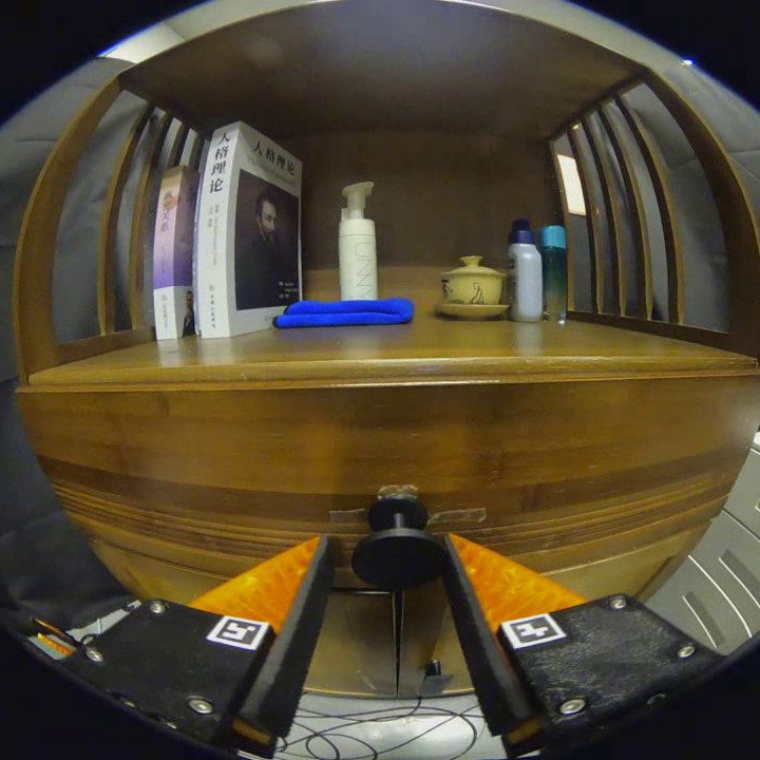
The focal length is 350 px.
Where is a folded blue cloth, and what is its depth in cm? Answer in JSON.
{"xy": [345, 311], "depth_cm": 33.3}
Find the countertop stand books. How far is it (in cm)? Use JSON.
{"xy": [232, 238], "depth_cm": 26.3}
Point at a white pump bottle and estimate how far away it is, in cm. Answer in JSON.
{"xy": [356, 249], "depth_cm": 35.6}
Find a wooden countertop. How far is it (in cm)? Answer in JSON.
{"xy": [565, 353], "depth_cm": 15.2}
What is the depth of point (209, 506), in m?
0.162
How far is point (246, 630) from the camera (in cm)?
6.0
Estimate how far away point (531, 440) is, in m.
0.148
